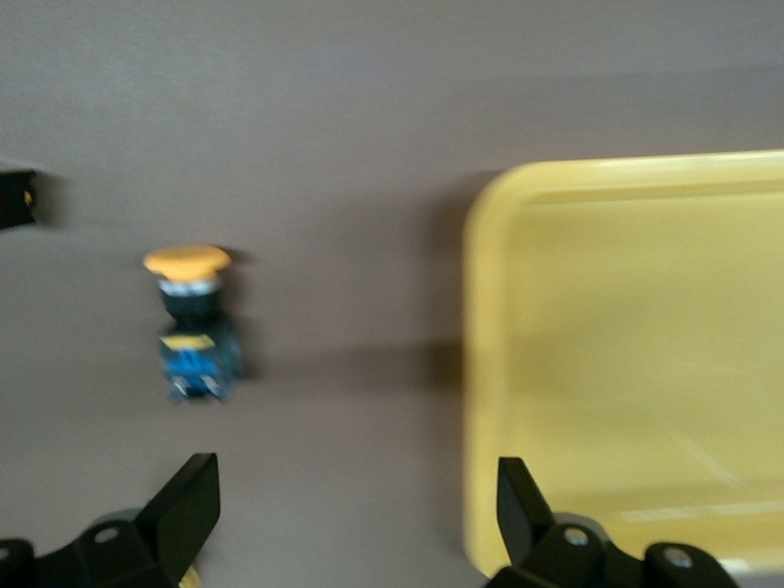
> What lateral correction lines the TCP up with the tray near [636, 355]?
Centering the tool tip on the tray near [636, 355] calls for a sideways translation of 156 millimeters to the right.
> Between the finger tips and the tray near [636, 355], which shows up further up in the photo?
In the photo, the tray near [636, 355] appears further up.
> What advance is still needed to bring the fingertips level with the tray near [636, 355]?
The axial distance from the jaws to the tray near [636, 355] is 119 millimeters.
